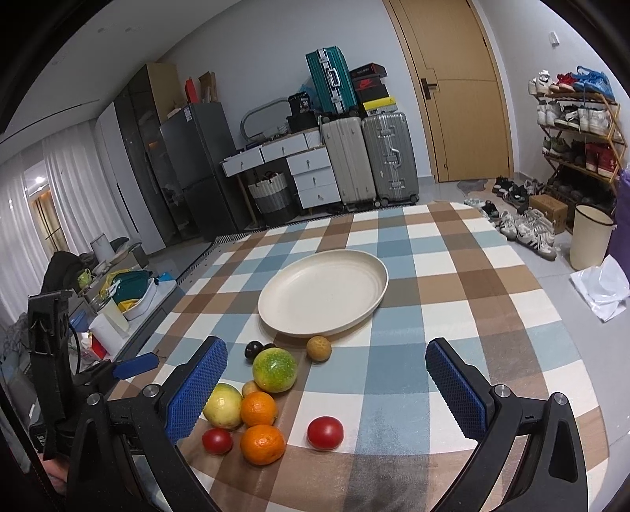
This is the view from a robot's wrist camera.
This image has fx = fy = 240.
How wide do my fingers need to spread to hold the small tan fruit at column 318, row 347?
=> 3 cm
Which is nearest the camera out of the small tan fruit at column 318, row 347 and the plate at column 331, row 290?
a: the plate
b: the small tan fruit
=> b
